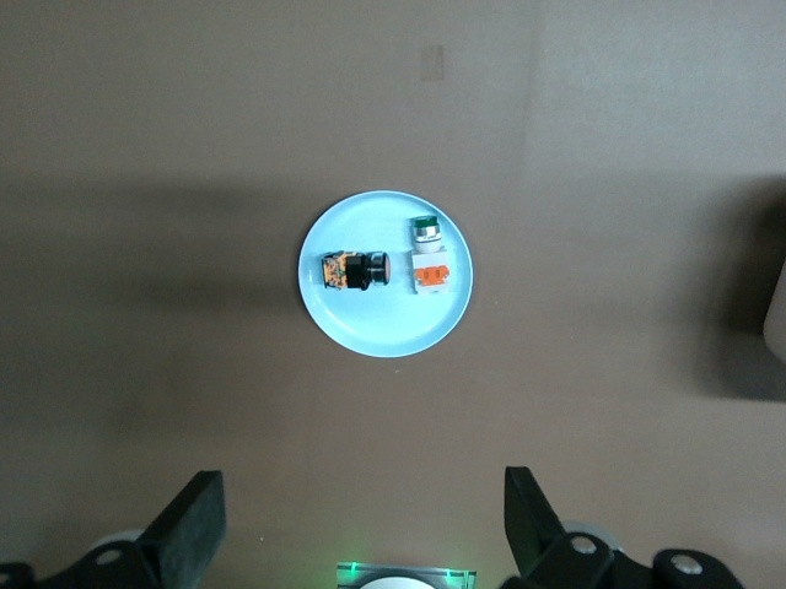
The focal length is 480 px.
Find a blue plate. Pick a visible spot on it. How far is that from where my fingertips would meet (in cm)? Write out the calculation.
Where the fingertips would meet: pixel (367, 479), depth ≈ 16.4 cm
Blue plate: pixel (383, 322), depth ≈ 53.4 cm
Forward = object depth - fingertip depth = 53.4 - 16.4 = 37.0 cm
Right of the fingertips ≈ -0.5 cm
Down from the fingertips ≈ -3.7 cm
Total distance = sqrt(forward^2 + right^2 + down^2) = sqrt(37.0^2 + (-0.5)^2 + (-3.7)^2) = 37.2 cm
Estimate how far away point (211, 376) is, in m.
0.568
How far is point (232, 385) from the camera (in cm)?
57.2
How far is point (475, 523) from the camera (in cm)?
63.0
